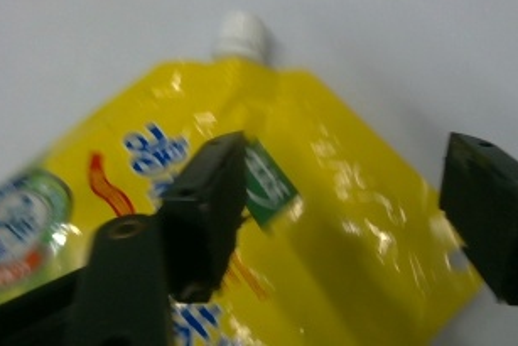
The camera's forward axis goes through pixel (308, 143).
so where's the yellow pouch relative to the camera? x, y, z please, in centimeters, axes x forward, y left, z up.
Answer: (12.6, -1.2, -4.6)
